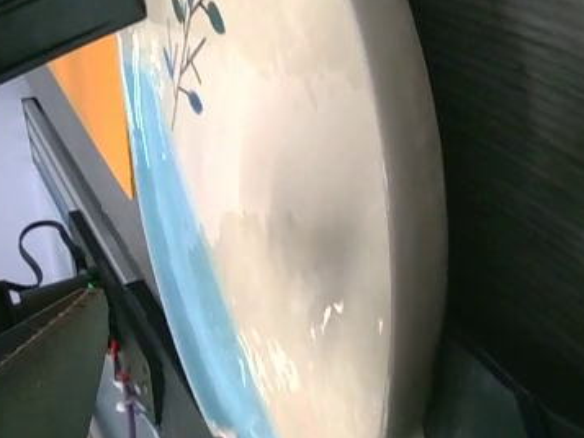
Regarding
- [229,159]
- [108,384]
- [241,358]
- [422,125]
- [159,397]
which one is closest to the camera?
[422,125]

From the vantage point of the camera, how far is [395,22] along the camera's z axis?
0.362ft

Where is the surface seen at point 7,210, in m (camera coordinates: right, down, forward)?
(-0.337, -0.011, 0.743)

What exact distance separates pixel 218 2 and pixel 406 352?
4.65 inches

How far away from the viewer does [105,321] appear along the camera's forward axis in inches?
5.78

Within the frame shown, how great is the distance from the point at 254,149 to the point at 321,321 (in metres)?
0.05

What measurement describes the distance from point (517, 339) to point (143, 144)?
0.20 m

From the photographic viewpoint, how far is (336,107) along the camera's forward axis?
139 mm

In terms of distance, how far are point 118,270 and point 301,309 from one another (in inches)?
12.13

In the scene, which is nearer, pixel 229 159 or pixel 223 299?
pixel 229 159

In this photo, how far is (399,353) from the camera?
4.56 inches

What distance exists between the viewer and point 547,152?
111mm

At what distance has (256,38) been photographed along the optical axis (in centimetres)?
16.9

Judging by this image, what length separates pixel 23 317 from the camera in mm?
452

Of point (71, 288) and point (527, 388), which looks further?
point (71, 288)

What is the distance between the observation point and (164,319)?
16.23 inches

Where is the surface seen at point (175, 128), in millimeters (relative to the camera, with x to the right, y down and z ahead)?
(-45, -35, 247)

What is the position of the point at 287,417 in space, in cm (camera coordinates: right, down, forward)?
(-0.2, 6.6, 21.0)

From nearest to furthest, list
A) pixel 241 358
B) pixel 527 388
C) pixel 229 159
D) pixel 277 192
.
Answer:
1. pixel 527 388
2. pixel 277 192
3. pixel 229 159
4. pixel 241 358

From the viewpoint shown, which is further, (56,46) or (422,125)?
(56,46)

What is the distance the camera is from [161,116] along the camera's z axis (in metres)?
0.26

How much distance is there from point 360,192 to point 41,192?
0.68 meters

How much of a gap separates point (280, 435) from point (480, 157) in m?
0.13
